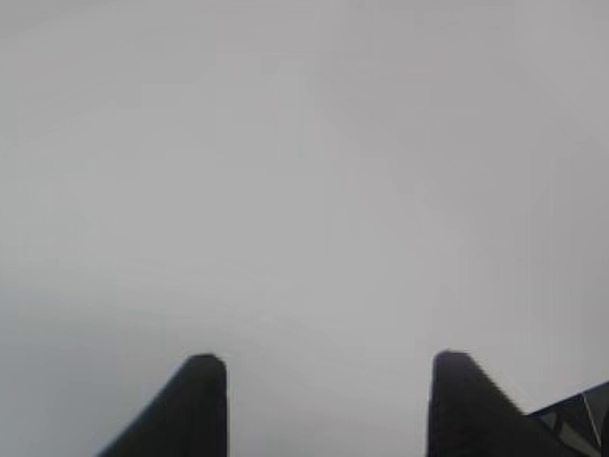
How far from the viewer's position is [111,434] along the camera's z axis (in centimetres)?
30.5

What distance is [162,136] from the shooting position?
12.57 inches

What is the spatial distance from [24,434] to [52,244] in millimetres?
73

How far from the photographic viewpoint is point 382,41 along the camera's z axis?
1.128 ft

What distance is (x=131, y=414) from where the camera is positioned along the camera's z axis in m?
0.307

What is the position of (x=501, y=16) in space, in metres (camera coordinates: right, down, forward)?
(0.093, -0.100, 0.357)

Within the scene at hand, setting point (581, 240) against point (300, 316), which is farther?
point (581, 240)

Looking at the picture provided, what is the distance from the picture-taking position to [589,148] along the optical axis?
360mm

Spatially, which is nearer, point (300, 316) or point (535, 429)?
point (535, 429)

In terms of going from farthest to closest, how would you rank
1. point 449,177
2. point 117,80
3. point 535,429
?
1. point 449,177
2. point 117,80
3. point 535,429

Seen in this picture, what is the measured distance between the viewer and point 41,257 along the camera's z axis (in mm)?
305

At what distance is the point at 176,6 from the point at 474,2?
0.453 ft

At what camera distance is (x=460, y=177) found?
0.345 metres

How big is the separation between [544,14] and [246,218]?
174 millimetres

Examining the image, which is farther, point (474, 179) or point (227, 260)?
point (474, 179)

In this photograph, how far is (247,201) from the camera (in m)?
0.324

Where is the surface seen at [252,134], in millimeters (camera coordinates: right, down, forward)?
(-22, -40, 327)

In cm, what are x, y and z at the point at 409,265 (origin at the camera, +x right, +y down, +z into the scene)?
(4.6, 1.6, 33.6)

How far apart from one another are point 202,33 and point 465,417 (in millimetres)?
262

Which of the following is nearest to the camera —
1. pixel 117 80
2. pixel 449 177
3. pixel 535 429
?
pixel 535 429

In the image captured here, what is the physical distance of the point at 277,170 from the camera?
328mm

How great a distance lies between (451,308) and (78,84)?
0.185 m

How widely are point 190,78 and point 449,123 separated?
0.118 metres
